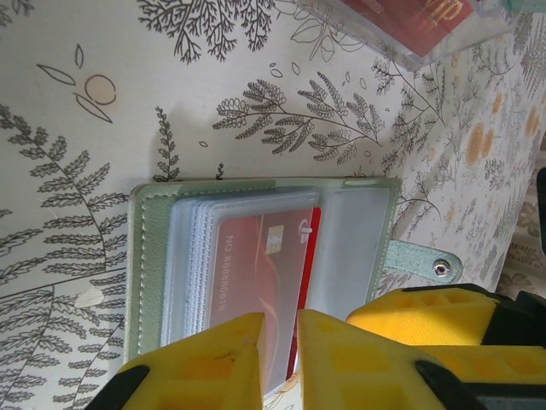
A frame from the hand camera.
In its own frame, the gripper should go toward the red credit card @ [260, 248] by 7 mm to the left and 6 mm up.
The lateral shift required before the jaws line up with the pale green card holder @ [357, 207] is 40 mm to the right.
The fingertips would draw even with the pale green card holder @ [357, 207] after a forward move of 85 mm.
